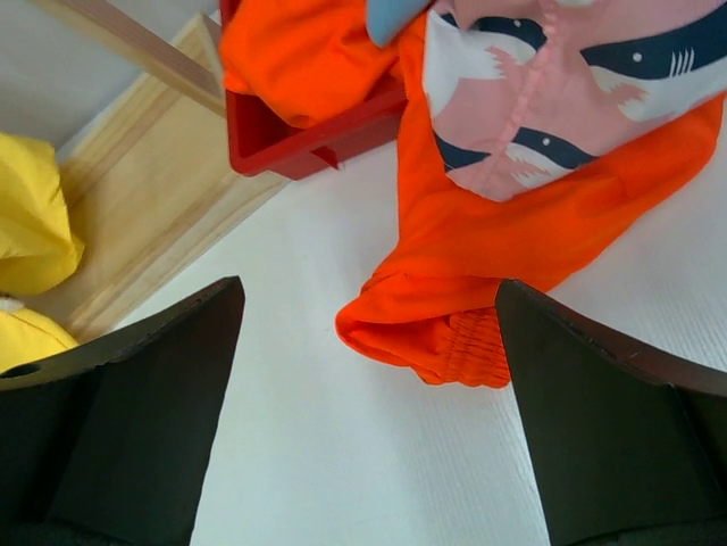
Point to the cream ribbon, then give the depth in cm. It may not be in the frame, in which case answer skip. skip
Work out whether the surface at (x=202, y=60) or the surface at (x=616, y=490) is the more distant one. the surface at (x=202, y=60)
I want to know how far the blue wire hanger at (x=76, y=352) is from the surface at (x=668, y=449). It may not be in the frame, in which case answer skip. skip
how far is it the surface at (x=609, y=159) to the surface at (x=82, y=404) around 29.0 cm
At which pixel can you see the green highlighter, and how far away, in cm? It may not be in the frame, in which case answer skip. skip
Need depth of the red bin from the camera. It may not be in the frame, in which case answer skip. around 36.3 cm
